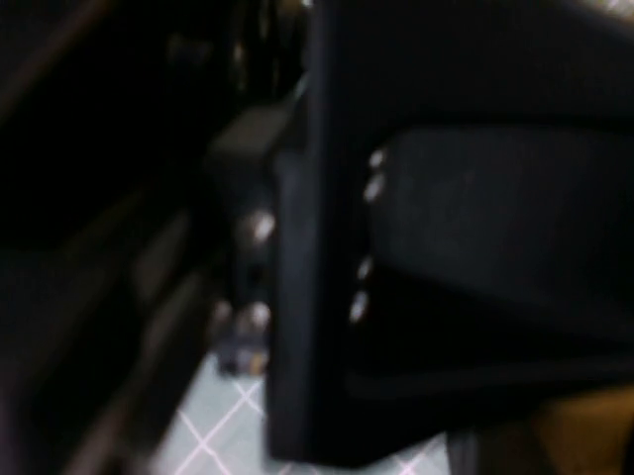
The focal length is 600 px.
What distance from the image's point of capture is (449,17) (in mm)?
55

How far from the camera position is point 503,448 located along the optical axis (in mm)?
87

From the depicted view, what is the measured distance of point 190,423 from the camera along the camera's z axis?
387 millimetres

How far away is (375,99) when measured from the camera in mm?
56

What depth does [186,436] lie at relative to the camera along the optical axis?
1.266ft

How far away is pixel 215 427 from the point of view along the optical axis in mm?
381

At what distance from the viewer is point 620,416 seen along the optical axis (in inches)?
4.19
